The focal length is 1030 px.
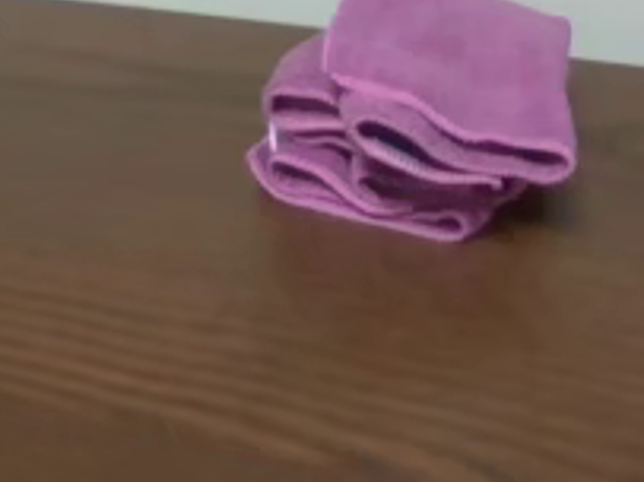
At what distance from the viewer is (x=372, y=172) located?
43.3cm

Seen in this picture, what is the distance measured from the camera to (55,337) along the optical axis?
0.397 metres

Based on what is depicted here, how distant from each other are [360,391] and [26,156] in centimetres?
23.8

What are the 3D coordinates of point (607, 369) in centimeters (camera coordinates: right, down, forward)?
(10.5, 4.7, 37.6)

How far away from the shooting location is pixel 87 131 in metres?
0.540

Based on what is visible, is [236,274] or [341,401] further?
[236,274]

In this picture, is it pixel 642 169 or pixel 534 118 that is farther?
pixel 642 169

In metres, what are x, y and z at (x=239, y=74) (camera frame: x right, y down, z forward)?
(-0.047, -0.097, 0.597)

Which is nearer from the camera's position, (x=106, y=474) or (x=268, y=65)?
(x=106, y=474)

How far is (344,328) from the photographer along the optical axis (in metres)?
0.398

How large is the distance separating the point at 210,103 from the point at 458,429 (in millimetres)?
276

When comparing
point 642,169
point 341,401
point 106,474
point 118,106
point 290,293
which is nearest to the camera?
point 106,474

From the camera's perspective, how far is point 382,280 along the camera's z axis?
1.393 feet

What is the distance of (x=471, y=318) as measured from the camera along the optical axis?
0.403m

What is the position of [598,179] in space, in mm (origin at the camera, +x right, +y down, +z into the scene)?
(134, -30, 495)

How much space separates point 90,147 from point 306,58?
140 mm

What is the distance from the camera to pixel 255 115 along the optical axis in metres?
0.553

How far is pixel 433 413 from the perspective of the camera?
0.358 m

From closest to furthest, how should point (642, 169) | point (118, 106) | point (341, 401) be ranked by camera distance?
1. point (341, 401)
2. point (642, 169)
3. point (118, 106)

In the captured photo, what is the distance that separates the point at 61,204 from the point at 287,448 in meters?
0.192

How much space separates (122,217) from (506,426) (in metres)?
0.204

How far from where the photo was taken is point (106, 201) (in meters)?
0.481

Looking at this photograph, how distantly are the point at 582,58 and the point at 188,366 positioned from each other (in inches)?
13.76
